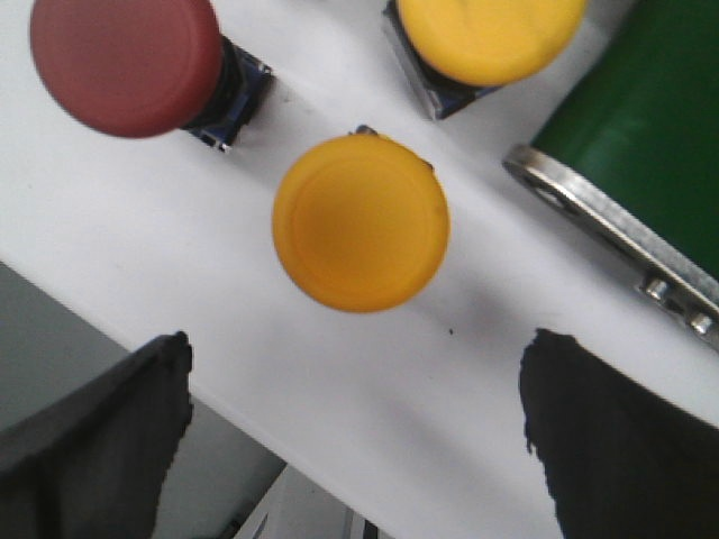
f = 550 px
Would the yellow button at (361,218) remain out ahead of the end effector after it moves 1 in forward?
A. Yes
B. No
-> B.
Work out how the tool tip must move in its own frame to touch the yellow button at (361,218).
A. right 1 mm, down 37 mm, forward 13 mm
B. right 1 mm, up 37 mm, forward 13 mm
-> B.
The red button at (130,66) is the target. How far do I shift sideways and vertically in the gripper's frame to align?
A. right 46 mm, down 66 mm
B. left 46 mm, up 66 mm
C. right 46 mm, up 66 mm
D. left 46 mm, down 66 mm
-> B.
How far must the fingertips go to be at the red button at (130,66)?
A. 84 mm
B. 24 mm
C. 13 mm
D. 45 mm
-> A.
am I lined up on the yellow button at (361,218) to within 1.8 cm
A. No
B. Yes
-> A.
